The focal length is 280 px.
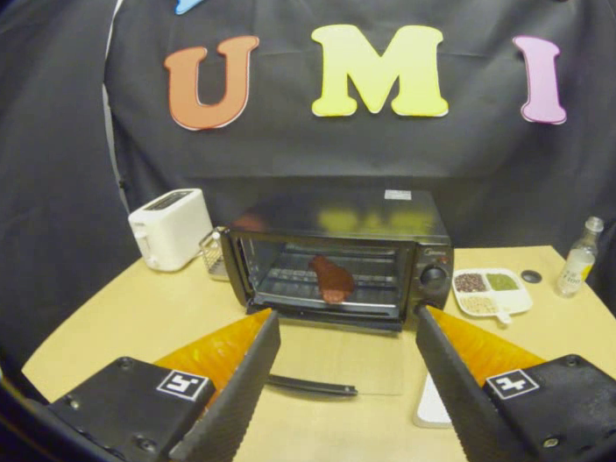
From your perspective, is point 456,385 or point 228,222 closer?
point 456,385

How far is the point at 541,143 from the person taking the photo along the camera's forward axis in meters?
0.55

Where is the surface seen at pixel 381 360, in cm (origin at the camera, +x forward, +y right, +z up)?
(37.3, 10.1, -22.8)

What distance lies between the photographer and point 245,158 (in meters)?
0.75

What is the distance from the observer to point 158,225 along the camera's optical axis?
58.3 centimetres

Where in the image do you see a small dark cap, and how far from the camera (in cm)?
(530, 277), 46.3 cm

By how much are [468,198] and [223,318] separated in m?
0.69

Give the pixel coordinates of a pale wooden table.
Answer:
(326, 454)

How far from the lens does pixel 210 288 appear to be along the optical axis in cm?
57.8

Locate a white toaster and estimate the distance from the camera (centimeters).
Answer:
(170, 228), 60.4 centimeters

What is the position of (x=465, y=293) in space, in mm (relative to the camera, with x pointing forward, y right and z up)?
(464, 292, -144)

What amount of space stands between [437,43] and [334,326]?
80.8 cm

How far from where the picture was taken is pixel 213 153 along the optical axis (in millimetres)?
762

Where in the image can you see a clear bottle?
[579,259]

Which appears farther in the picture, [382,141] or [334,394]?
[382,141]

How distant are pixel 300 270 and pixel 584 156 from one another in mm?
913

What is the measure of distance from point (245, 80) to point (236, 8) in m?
0.31

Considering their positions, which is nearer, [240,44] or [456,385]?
[456,385]

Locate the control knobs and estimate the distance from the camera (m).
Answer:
[435, 277], 0.346 m

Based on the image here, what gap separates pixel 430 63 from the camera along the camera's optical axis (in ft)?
1.81

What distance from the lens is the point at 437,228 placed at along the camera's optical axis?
0.37 m

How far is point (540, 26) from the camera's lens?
0.36 meters

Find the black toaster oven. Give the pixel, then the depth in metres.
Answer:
[343, 257], 0.583 metres
